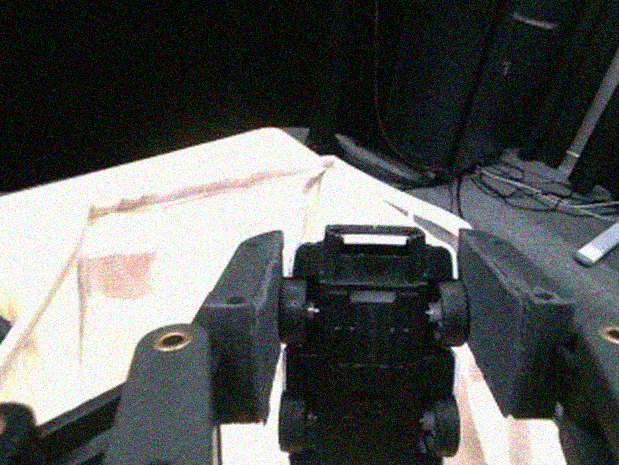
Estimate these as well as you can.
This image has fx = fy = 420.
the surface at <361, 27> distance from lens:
137.9 centimeters.
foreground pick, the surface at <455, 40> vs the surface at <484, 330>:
The surface at <484, 330>.
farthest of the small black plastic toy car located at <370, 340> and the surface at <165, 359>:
The small black plastic toy car located at <370, 340>.
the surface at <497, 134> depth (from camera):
166.1 centimeters.
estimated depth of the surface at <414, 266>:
9.4 centimeters.
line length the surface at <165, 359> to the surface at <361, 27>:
150.0 centimeters.
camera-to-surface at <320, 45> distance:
138.2 centimeters.
